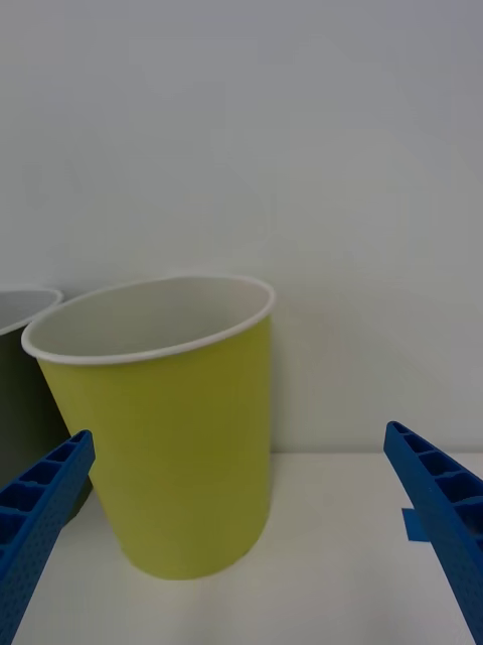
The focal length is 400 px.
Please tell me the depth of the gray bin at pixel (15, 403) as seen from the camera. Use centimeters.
About 34.4 centimeters from the camera.
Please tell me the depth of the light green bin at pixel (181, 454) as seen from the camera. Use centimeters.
About 28.6 centimeters from the camera.
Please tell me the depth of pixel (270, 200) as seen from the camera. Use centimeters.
About 39.5 centimeters from the camera.
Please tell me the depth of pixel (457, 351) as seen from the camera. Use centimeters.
About 41.3 centimeters from the camera.
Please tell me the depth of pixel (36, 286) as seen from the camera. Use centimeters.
About 46.8 centimeters from the camera.
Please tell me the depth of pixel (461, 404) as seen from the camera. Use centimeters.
About 43.4 centimeters from the camera.
